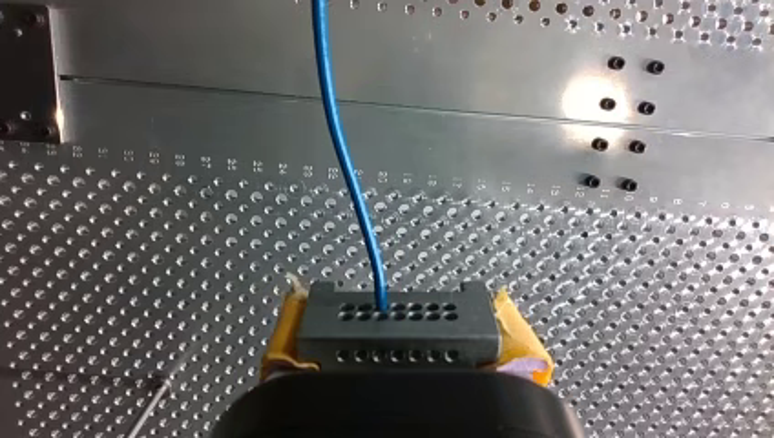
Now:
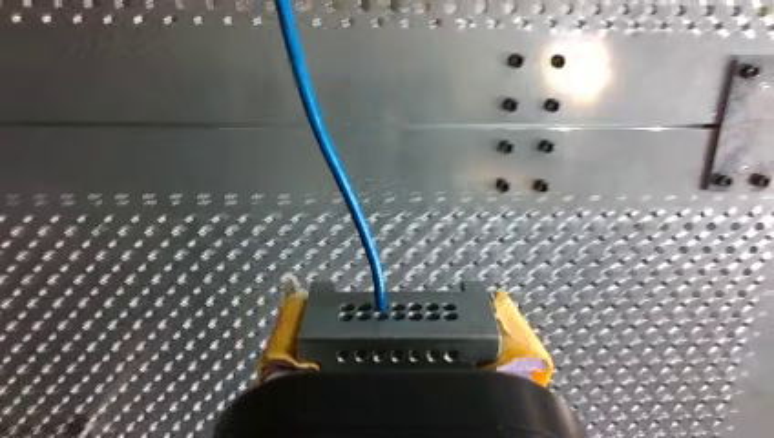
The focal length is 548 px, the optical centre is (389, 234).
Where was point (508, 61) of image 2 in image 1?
[609, 63]
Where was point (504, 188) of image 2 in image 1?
[594, 185]
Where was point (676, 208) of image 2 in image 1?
[753, 219]
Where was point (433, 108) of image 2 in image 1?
[534, 102]
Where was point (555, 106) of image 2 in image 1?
[650, 109]
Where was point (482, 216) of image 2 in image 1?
[569, 210]
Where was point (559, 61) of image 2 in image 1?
[658, 67]
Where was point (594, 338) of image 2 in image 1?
[663, 341]
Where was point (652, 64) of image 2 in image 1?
[743, 77]
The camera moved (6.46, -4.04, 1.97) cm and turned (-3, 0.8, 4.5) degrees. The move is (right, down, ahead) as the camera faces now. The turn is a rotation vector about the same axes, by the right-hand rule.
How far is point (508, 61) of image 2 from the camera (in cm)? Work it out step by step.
In image 1: (609, 63)
Lens distortion: small
With the camera's turn undone = (609, 63) rotated by (3, -0.8, -4.5) degrees = (589, 15)
Shift in x = 589 - 508 = 81 px
Pixels from centre = 589 - 389 = 200 px
Depth = (focal length * move right - pixels from centre * move ahead) / shift = (548 * 6.46 - 200 * 1.97) / 81 = (3540.08 - 394) / 81 = 3146.08 / 81 = 38.8 cm
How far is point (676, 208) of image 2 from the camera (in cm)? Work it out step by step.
In image 1: (753, 219)
Lens distortion: small
With the camera's turn undone = (753, 219) rotated by (3, -0.8, -4.5) degrees = (740, 162)
Shift in x = 740 - 676 = 64 px
Pixels from centre = 740 - 389 = 351 px
Depth = (focal length * move right - pixels from centre * move ahead) / shift = (548 * 6.46 - 351 * 1.97) / 64 = (3540.08 - 691.47) / 64 = 2848.61 / 64 = 44.5 cm
